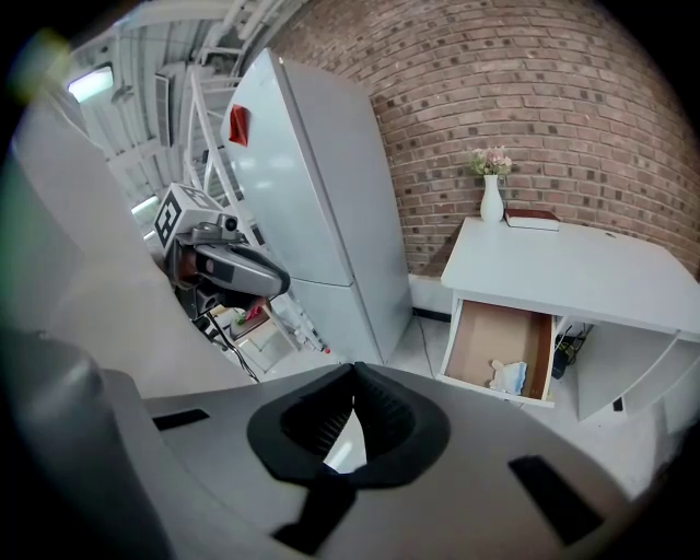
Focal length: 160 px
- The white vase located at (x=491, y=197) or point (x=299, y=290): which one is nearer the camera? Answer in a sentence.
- That would be the white vase located at (x=491, y=197).
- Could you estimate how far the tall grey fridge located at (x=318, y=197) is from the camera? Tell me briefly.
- About 48.0 cm from the camera.
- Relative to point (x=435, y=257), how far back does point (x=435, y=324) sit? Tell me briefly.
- by 19.0 cm
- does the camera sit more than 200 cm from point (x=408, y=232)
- Nope
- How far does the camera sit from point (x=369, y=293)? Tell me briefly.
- Somewhere near 77.0 cm.
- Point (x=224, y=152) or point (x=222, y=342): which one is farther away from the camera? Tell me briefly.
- Point (x=222, y=342), I'd say.
